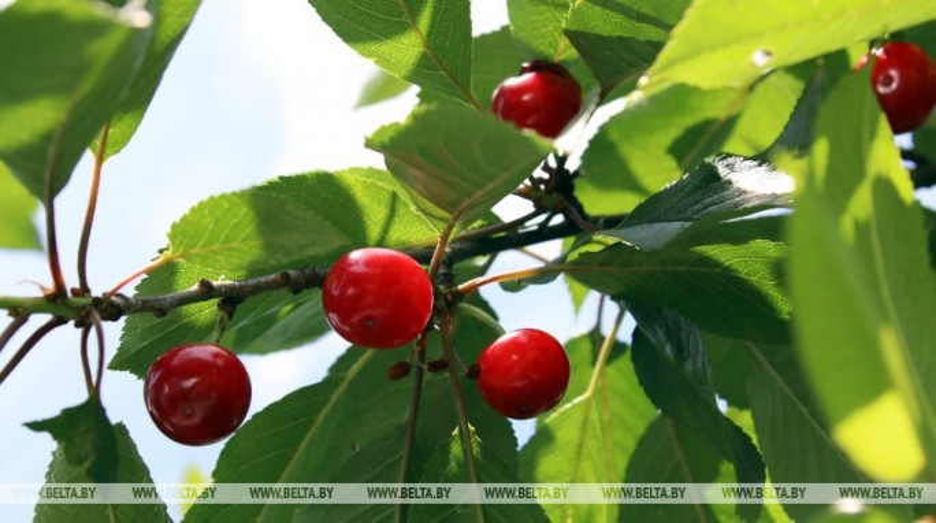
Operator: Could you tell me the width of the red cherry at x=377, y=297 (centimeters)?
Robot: 2.0 centimeters
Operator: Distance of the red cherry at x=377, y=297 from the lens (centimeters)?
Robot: 29.8 centimeters
